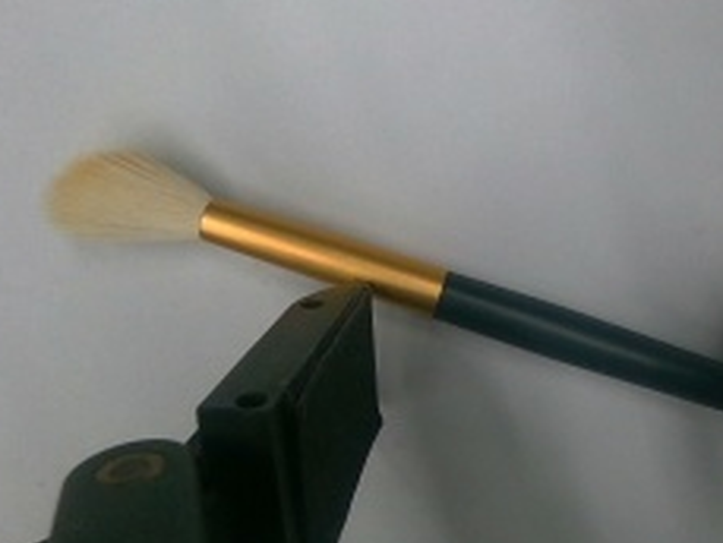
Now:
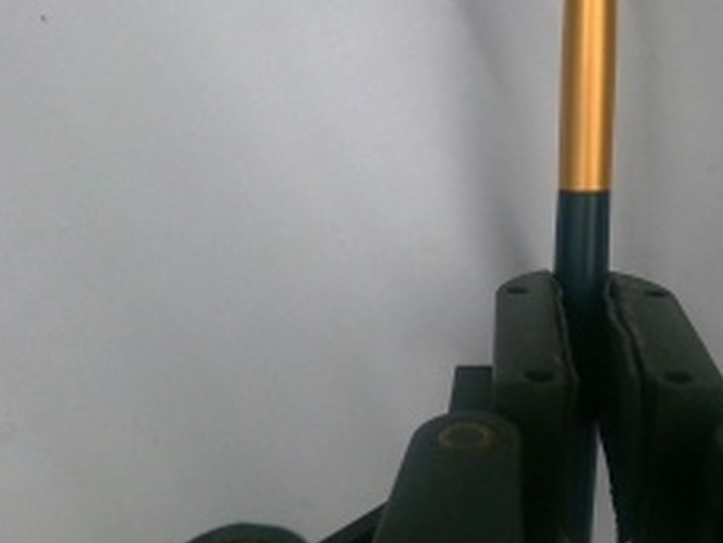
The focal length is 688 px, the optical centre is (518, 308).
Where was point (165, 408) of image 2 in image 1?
[53, 450]
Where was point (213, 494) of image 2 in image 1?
out of view
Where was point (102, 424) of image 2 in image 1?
out of view
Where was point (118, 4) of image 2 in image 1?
out of view
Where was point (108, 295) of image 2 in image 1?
out of view
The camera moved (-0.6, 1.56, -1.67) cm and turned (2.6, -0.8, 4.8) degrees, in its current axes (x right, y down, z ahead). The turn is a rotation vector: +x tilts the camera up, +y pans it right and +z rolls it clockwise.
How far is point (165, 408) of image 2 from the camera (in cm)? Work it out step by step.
Same point in image 1: (53, 450)
Lens distortion: small
Without the rotation = (53, 450) rotated by (-2.6, 0.8, -4.8) degrees = (76, 520)
Parallax in y = 520 − 408 = 112 px
Pixels from centre = 520 − 308 = 212 px
Depth = (focal length × move down − pixels from centre × move ahead) / parallax = (688 × 1.56 − 212 × (-1.67)) / 112 = (1073.28 − (-354.04)) / 112 = 1427.32 / 112 = 12.7 cm
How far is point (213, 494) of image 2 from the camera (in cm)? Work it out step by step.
Same point in image 1: out of view, so can't triangulate
Depth by eye ≈ 13.0 cm
